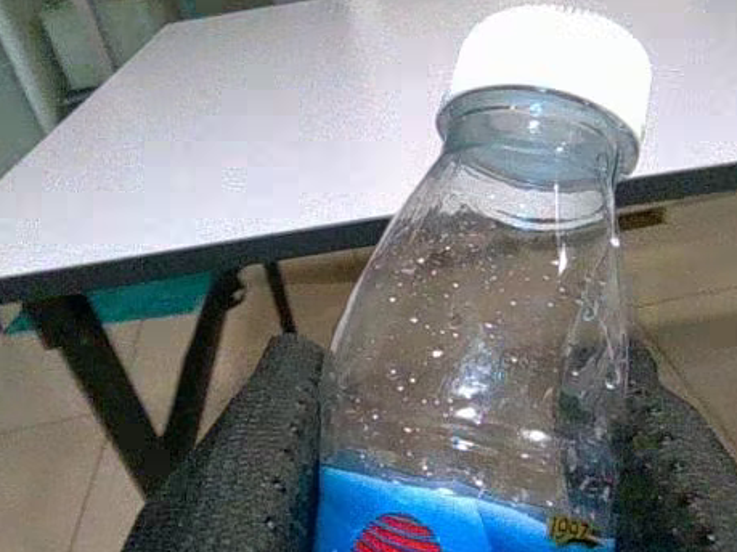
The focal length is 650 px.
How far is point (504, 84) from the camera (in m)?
0.078
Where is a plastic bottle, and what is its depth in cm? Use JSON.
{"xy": [474, 419], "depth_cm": 6.9}
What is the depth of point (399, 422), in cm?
7.0
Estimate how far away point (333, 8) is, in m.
0.776
